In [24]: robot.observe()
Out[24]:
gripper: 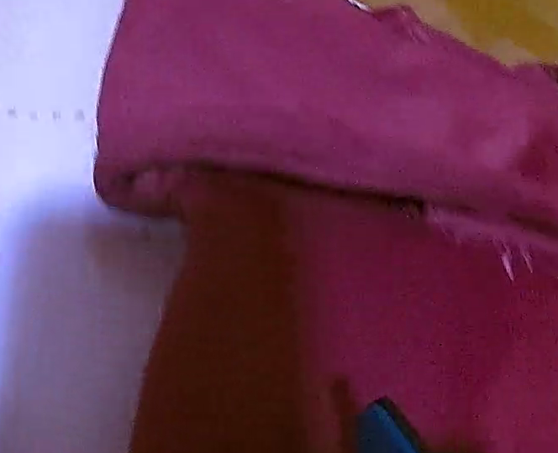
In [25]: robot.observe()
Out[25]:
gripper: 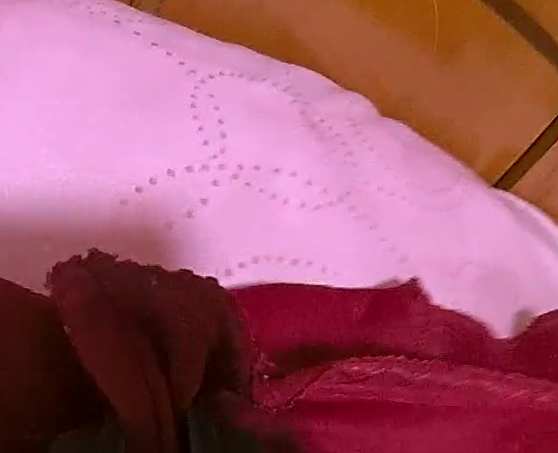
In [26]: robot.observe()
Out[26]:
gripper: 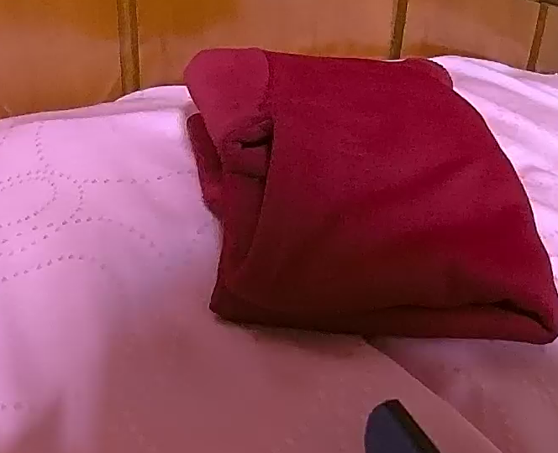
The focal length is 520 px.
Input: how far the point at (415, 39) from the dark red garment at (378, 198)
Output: 57.3 cm
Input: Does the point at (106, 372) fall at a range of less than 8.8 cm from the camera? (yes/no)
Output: no
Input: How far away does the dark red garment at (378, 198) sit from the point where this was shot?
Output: 24.4 cm
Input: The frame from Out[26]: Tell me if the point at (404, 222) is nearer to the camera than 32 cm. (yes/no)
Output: yes
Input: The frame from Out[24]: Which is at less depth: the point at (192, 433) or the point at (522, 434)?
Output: the point at (192, 433)
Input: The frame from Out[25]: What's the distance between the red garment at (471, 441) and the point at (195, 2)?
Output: 29.9 cm
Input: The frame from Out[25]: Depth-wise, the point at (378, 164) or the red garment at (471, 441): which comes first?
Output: the red garment at (471, 441)
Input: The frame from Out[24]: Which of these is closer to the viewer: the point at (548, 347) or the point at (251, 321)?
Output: the point at (251, 321)
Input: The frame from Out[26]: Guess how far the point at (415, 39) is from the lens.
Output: 72.5 cm
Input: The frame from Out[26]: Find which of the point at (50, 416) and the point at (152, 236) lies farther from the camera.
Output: the point at (152, 236)
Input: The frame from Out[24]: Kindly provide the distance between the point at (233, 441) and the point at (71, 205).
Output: 9.0 cm
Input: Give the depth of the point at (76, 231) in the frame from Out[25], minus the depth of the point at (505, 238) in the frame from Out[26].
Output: -9.6 cm
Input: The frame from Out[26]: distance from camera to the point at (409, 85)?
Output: 36.8 cm
